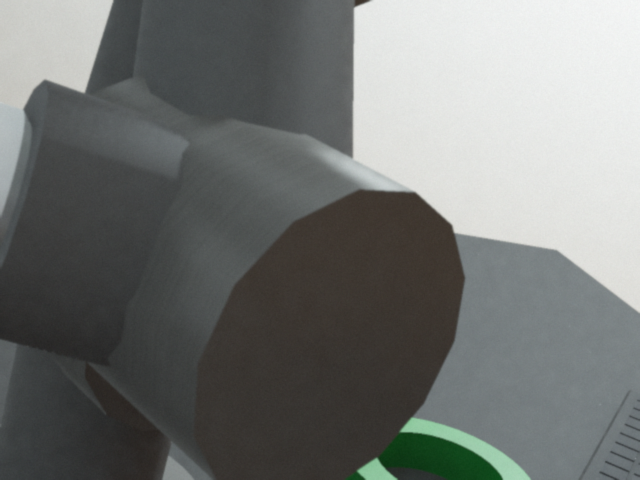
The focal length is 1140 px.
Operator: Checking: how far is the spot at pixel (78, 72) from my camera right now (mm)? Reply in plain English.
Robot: Looking through the camera, the spot at pixel (78, 72) is about 3717 mm away.
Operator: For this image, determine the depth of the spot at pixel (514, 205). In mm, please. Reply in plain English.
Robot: The z-distance from the camera to the spot at pixel (514, 205) is 3313 mm.
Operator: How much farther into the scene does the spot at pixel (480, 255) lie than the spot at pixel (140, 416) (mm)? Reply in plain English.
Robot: Seen from the camera, the spot at pixel (480, 255) lies further off than the spot at pixel (140, 416) by about 730 mm.
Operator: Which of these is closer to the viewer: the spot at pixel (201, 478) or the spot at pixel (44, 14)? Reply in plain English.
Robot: Depth-wise, of the spot at pixel (201, 478) and the spot at pixel (44, 14), the nearer is the spot at pixel (201, 478).
